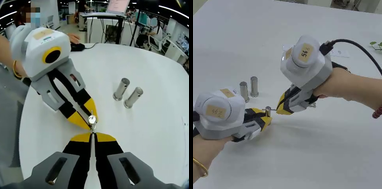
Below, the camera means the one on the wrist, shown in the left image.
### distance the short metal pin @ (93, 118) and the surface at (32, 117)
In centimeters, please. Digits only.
16.9

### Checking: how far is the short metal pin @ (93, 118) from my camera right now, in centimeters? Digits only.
12.9

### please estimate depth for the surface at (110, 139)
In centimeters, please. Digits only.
8.3

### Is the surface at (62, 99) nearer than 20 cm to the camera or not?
Yep.

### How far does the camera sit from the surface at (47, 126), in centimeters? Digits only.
16.5

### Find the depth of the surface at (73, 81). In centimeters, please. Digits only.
13.9

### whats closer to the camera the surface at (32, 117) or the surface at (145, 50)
surface at (32, 117)

